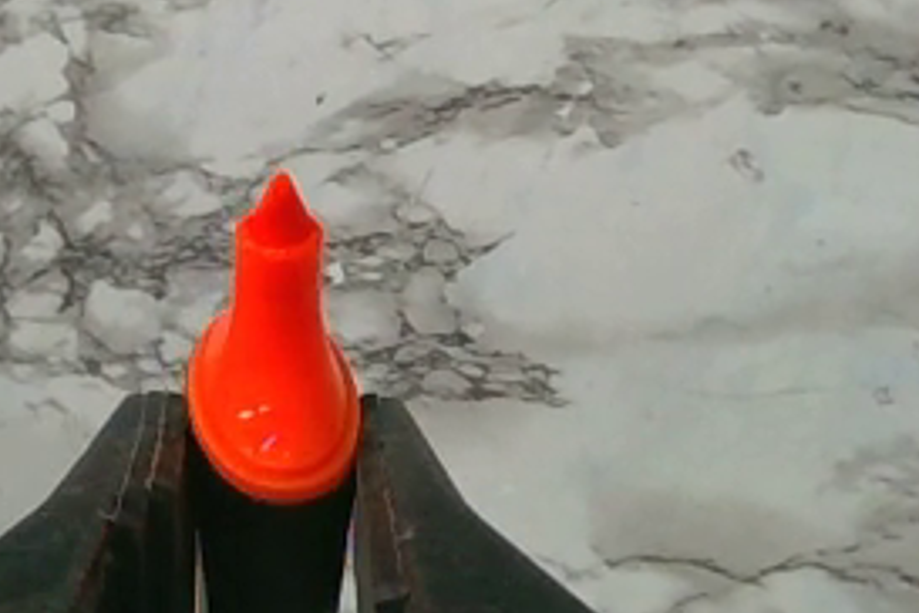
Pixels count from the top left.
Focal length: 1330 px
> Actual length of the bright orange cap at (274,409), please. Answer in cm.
2.6
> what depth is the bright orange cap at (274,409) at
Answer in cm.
12.2
